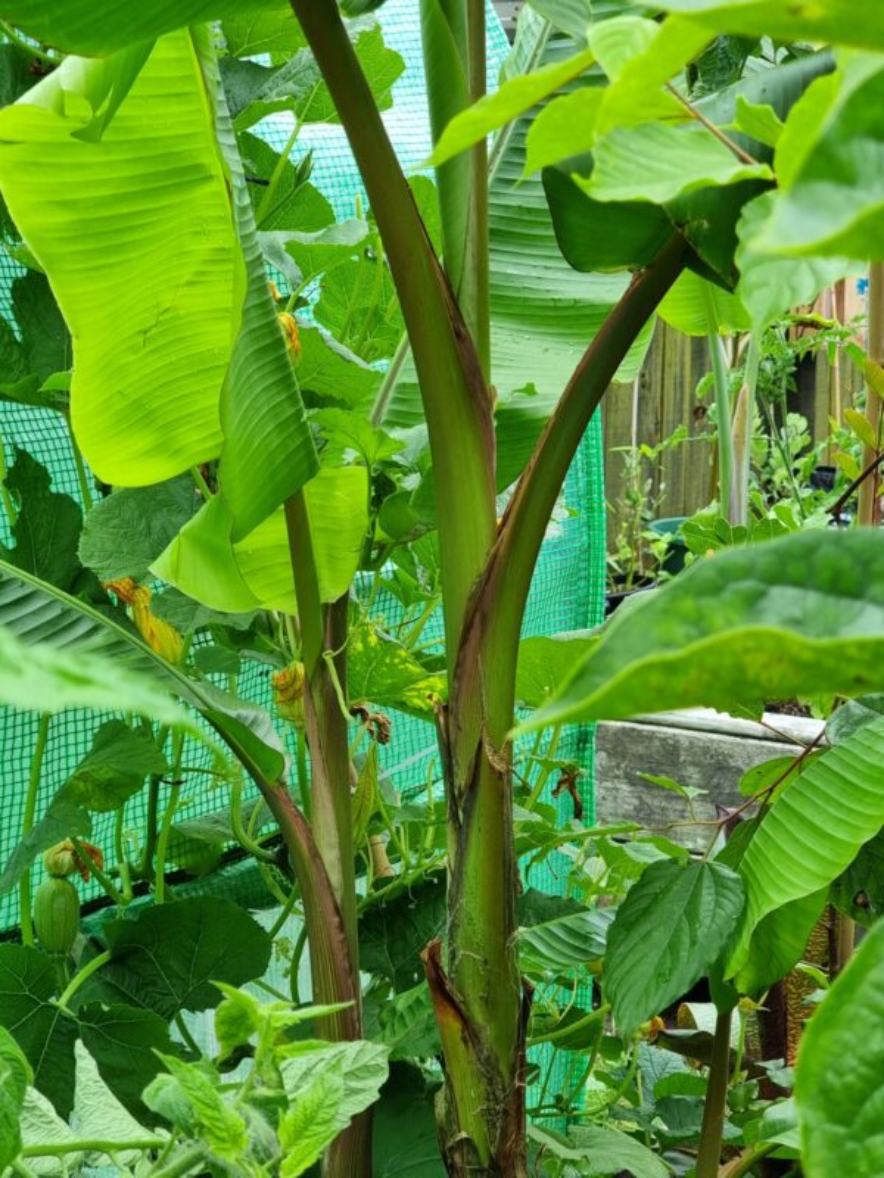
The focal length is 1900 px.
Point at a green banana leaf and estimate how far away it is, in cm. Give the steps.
Pixel: (270, 549)
Edges: (170, 583), (367, 516)
Apparent size = √((367 − 170)² + (583 − 516)²) = 208 px
True size ≈ 27.4 cm
Depth = focal length × true size ÷ apparent size = 1900 × 27.4 ÷ 208 = 250.3 cm
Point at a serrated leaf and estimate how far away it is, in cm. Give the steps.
Pixel: (179, 956)
Edges: (78, 993), (265, 932)
Apparent size = √((265 − 78)² + (993 − 932)²) = 197 px
True size ≈ 26.8 cm
Depth = focal length × true size ÷ apparent size = 1900 × 26.8 ÷ 197 = 258.5 cm
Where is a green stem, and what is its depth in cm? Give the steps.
Pixel: (28, 822)
Edges: (22, 943), (46, 713)
Apparent size = √((46 − 22)² + (943 − 713)²) = 231 px
True size ≈ 30.6 cm
Depth = focal length × true size ÷ apparent size = 1900 × 30.6 ÷ 231 = 251.7 cm
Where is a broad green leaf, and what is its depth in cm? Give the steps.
Pixel: (254, 373)
Edges: (209, 50), (267, 514)
Apparent size = √((267 − 209)² + (514 − 50)²) = 468 px
True size ≈ 55.6 cm
Depth = focal length × true size ÷ apparent size = 1900 × 55.6 ÷ 468 = 225.7 cm
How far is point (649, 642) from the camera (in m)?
1.292
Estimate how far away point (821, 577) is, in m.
1.325
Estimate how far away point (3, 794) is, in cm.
286.0
